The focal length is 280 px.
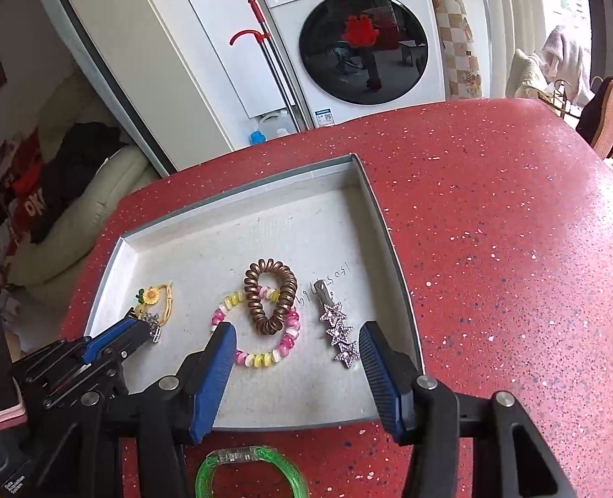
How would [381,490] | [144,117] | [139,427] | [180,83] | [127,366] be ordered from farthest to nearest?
[144,117] > [180,83] > [127,366] > [381,490] > [139,427]

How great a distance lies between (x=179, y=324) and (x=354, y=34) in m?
1.079

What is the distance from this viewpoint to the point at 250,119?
1.160 m

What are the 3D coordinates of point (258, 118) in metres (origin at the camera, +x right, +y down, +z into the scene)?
(-0.214, -0.595, 1.169)

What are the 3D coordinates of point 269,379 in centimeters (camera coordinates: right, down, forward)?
(-2.4, 8.7, 17.3)

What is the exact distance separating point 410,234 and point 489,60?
128.2cm

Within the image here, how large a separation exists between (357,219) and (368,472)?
0.632 feet

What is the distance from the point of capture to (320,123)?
112.5 centimetres

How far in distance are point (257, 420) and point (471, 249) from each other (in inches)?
7.74

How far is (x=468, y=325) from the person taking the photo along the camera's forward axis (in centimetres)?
15.8

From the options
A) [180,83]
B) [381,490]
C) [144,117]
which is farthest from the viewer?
[144,117]

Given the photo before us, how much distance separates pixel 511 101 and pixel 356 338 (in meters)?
0.410

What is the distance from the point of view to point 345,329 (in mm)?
173

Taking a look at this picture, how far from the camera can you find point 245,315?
0.209 metres

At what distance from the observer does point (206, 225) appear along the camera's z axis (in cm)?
29.2

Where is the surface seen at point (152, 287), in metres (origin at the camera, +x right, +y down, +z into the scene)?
(-0.156, 0.039, 0.253)

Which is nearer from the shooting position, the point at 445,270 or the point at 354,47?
the point at 445,270

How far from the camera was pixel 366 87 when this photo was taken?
98.1cm

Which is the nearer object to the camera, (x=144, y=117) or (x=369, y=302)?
(x=369, y=302)

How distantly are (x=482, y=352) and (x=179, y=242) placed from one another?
0.308m

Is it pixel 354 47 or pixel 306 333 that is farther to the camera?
pixel 354 47

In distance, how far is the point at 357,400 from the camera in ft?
0.491

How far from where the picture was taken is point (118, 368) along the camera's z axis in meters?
0.143
